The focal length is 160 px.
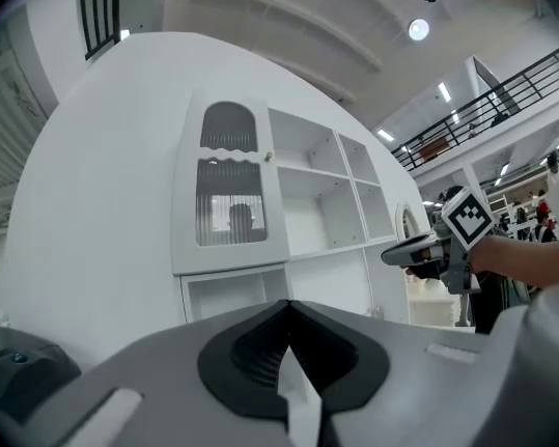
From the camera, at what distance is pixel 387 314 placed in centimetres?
76.6

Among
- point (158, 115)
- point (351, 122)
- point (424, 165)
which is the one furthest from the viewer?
point (424, 165)

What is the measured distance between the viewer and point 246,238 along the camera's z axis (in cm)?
39.9

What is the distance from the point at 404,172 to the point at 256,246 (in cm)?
264.0

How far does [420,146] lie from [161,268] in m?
5.830

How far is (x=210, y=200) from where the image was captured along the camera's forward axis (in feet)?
1.263

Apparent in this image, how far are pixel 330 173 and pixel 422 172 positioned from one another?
13.974 feet

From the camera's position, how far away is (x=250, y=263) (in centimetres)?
38.0

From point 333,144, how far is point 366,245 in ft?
1.780

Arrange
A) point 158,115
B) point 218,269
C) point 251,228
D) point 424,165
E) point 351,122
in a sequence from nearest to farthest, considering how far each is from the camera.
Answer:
point 218,269 → point 251,228 → point 158,115 → point 351,122 → point 424,165

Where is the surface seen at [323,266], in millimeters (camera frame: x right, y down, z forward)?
(230, 226, 792)

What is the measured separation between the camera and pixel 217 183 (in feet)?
1.331

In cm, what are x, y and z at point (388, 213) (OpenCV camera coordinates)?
(61.3, -6.2, 77.2)

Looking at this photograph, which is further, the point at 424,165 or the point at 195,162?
the point at 424,165

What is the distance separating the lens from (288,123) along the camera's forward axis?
0.692 m

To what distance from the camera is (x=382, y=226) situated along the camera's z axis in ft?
2.658

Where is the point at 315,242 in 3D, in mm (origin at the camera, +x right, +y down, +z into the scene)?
(189, 97, 797)

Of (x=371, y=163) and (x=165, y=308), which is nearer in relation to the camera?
(x=165, y=308)

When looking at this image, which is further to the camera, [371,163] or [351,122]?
[351,122]

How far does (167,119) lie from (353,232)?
1086 mm

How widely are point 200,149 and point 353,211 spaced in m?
0.646

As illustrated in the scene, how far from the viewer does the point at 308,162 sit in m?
0.940

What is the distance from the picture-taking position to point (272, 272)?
0.524 metres
